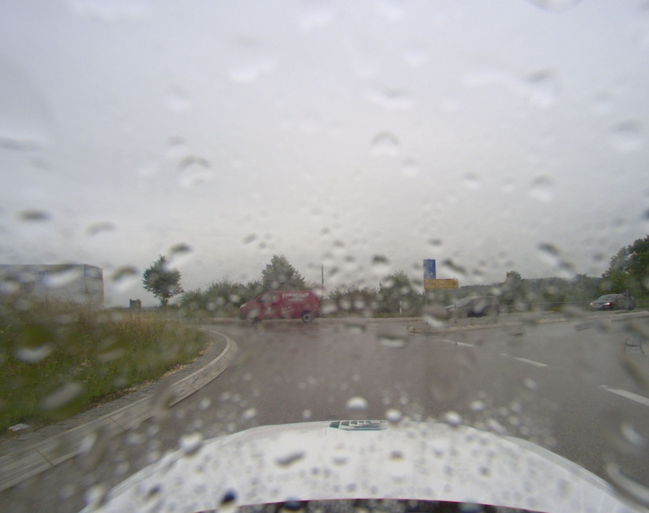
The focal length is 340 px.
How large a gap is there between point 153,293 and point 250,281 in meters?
9.53

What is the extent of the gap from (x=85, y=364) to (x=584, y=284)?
5202 cm

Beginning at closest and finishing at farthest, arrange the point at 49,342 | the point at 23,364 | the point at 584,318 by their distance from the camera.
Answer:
the point at 23,364, the point at 49,342, the point at 584,318

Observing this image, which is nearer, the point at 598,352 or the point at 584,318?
the point at 598,352

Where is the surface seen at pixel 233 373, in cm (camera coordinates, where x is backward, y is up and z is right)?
(-656, -223, -174)

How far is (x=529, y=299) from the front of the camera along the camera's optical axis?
34.1 meters

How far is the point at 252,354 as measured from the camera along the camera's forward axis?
8.80 meters

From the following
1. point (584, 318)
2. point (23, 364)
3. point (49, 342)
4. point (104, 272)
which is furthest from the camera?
point (104, 272)

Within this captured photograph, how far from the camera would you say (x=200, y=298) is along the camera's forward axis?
109 feet

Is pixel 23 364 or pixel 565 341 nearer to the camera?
pixel 23 364

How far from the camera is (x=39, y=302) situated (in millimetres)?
10248

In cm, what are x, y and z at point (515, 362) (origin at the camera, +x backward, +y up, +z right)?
(-683, -223, 409)

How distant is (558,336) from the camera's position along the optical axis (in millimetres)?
10830

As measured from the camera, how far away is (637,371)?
5.69 metres

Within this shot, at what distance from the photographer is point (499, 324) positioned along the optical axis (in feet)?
47.9

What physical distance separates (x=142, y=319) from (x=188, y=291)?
22.8 meters

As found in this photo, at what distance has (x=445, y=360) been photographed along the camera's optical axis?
7375 mm

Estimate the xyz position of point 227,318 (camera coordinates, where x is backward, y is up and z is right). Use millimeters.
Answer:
(-25087, -4438, -6953)

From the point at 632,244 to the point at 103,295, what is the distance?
89.7 meters

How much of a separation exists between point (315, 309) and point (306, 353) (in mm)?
11413

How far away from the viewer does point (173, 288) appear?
118 ft

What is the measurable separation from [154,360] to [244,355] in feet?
8.00

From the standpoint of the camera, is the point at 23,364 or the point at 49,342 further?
the point at 49,342
